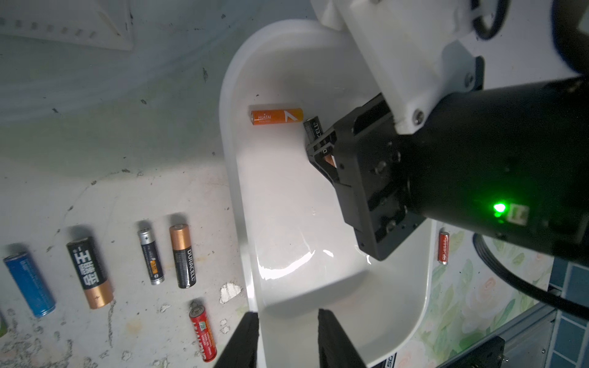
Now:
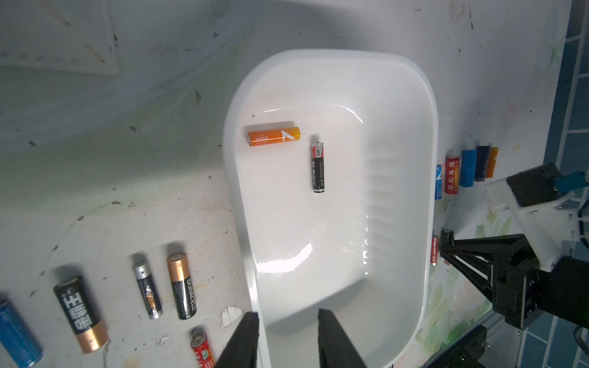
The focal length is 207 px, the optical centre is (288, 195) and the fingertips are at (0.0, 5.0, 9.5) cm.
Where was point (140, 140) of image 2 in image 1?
[150, 113]
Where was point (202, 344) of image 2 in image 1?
[200, 315]
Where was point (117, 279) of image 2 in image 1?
[123, 244]
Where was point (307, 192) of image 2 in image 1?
[309, 175]
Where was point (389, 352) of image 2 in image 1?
[389, 343]
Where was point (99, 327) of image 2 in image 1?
[105, 286]
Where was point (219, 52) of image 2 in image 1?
[227, 32]
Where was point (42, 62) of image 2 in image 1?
[65, 35]
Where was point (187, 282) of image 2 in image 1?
[187, 252]
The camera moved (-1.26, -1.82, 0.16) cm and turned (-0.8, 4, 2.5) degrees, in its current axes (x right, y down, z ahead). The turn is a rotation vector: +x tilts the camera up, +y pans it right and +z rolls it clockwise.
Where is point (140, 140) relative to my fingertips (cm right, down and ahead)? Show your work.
Same point in image 1: (150, 113)
Lens distortion: small
With the camera's turn undone = (150, 113) rotated by (0.8, -4, -2.5) degrees = (123, 112)
Shift in y = 112 − 140 = -28 px
Pixels from centre = 112 − 195 = -83 px
Depth = (focal length × move down − pixels from centre × move ahead) ÷ shift = (207 × (-1.82) − (-83) × 0.16) ÷ (-28) = (-376.74 − (-13.28)) ÷ (-28) = -363.46 ÷ (-28) = 13.0 cm
Right of the camera ≈ -9.3 cm
Down from the camera ≈ -3.2 cm
From the fingertips = (right, down, depth) − fingertips = (-9.3, -3.2, 13.0) − (0.0, 5.0, 9.5) = (-9.3, -8.2, 3.5) cm
Would closing now pinch that exact spot? no
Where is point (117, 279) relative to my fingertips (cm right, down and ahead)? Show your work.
Same point in image 1: (123, 244)
Lens distortion: small
With the camera's turn undone = (123, 244) rotated by (0.8, -4, -2.5) degrees = (101, 252)
Shift in y = 252 − 279 = -27 px
Pixels from centre = 252 − 195 = 57 px
Depth = (focal length × move down − pixels from centre × move ahead) ÷ shift = (207 × (-1.82) − 57 × 0.16) ÷ (-27) = (-376.74 − 9.12) ÷ (-27) = -385.86 ÷ (-27) = 14.3 cm
Right of the camera ≈ -11.9 cm
Down from the camera ≈ 5.4 cm
From the fingertips = (right, down, depth) − fingertips = (-11.9, 5.4, 14.3) − (0.0, 5.0, 9.5) = (-11.9, 0.4, 4.8) cm
Would closing now pinch that exact spot? no
